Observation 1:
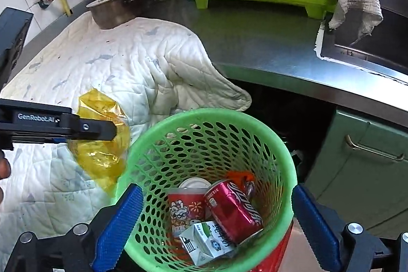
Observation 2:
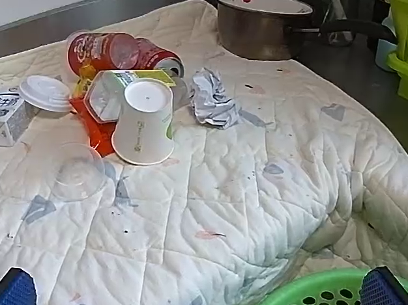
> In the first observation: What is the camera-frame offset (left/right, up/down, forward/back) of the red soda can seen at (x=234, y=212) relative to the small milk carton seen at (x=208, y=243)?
right by 41 millimeters / up by 38 millimeters / forward by 37 millimeters
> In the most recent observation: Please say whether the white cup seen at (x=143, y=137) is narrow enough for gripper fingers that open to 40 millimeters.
no
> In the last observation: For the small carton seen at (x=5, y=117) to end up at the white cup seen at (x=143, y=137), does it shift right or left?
right
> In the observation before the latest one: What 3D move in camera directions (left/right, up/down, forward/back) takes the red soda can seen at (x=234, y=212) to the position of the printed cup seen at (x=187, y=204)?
left by 80 millimeters / up by 3 millimeters / forward by 33 millimeters
